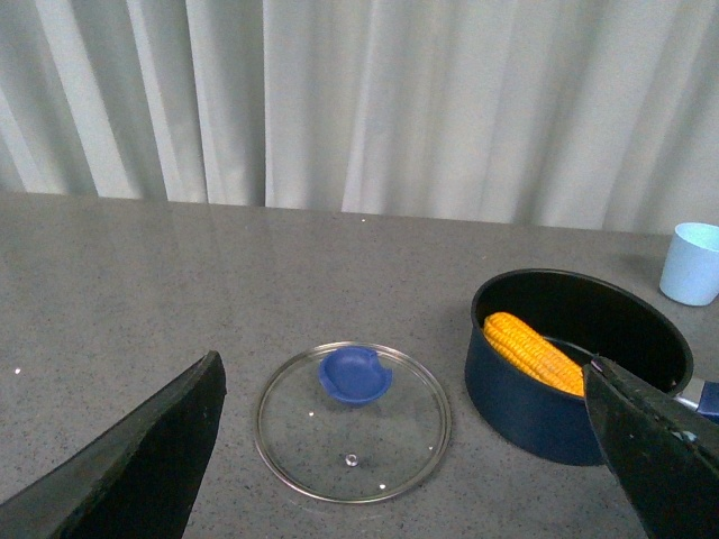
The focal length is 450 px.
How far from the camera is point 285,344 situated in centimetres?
46.7

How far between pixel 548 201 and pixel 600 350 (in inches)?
13.38

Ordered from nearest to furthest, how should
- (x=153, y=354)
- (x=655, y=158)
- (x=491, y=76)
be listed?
(x=153, y=354) → (x=491, y=76) → (x=655, y=158)

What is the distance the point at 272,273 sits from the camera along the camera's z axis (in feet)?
1.922

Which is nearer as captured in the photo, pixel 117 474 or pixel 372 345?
pixel 117 474

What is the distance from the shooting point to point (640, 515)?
8.3 cm

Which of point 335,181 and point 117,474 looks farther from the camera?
point 335,181

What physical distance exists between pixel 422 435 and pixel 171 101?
22.83 inches

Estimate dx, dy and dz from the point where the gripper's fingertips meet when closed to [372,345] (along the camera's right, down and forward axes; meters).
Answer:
(0.005, 0.049, 0.362)

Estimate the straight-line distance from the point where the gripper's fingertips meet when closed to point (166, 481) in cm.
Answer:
5.1

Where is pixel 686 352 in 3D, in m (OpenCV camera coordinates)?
(0.254, 0.058, 0.344)

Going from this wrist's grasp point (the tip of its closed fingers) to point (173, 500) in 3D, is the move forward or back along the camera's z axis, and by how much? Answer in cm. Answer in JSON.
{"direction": "back", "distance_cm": 2.2}

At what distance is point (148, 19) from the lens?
0.585 m

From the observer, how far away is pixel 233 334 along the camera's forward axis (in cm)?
47.9

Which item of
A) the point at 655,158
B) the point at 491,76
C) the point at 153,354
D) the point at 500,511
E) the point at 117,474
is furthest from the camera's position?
the point at 655,158

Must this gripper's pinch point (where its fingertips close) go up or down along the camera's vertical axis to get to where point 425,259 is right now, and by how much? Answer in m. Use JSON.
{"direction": "up", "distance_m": 0.044}

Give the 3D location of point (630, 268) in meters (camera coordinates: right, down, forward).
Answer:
(0.376, -0.011, 0.615)

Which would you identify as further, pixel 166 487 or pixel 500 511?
pixel 500 511

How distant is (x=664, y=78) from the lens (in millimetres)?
606

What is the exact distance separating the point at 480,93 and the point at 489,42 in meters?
0.065

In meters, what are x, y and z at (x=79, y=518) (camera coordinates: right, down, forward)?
(-0.036, 0.031, 0.057)

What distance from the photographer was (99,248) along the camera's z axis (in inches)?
25.02

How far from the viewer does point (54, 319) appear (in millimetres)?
496

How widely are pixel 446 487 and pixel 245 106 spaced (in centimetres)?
58.5

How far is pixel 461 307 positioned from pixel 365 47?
1.198ft

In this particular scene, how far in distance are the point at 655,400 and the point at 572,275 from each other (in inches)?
14.88

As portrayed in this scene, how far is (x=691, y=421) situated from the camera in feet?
0.246
